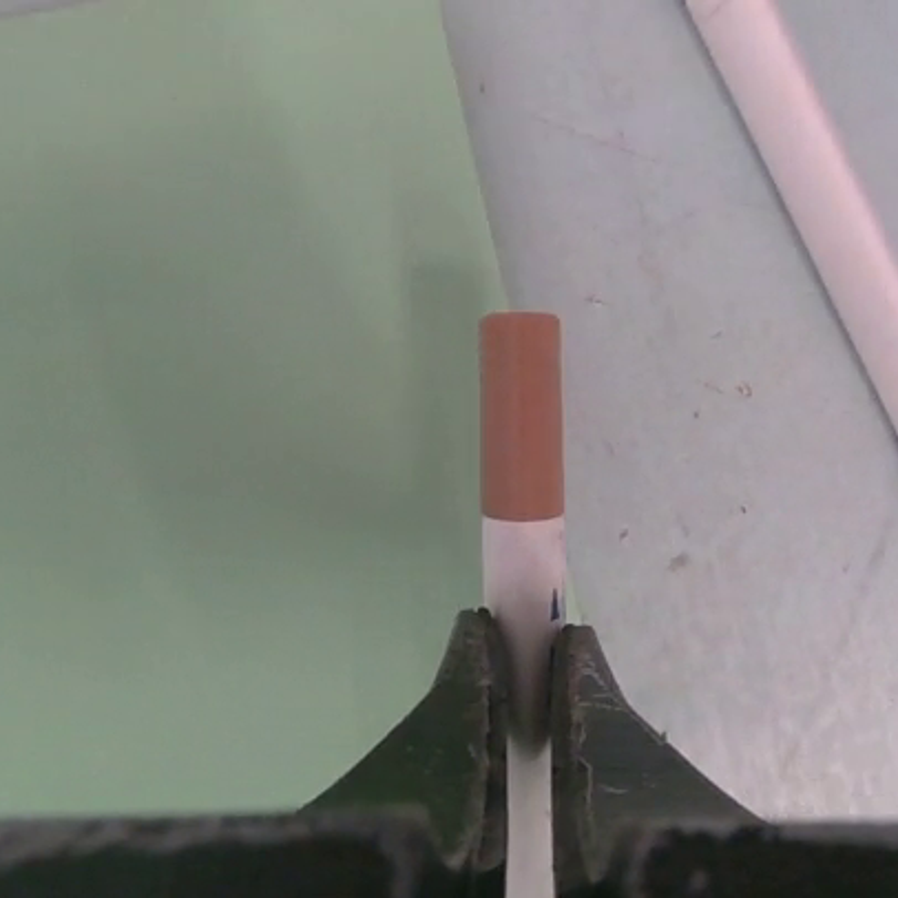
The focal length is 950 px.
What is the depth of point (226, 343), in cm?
16.0
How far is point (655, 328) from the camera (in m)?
0.169
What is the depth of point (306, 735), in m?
0.165
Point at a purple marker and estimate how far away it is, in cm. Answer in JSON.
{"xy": [839, 231], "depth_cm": 17.0}
